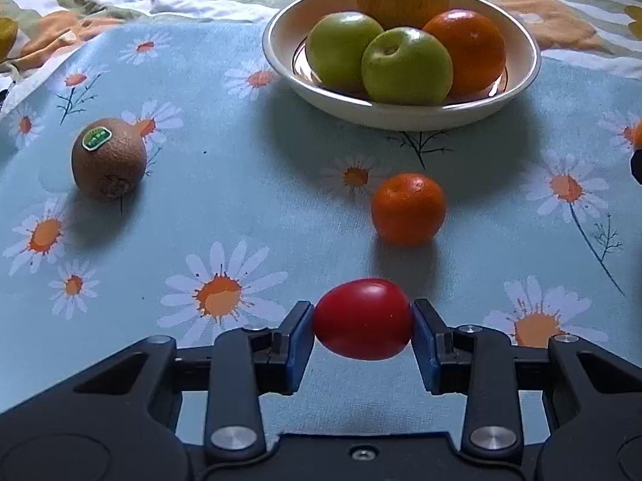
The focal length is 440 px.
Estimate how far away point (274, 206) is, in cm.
23.6
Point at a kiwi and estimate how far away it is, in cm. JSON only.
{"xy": [110, 158], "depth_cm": 21.8}
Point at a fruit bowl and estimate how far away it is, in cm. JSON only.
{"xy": [287, 30], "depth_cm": 31.4}
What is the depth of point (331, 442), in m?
0.062
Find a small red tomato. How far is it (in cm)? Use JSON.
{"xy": [362, 318], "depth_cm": 13.4}
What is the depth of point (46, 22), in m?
0.749
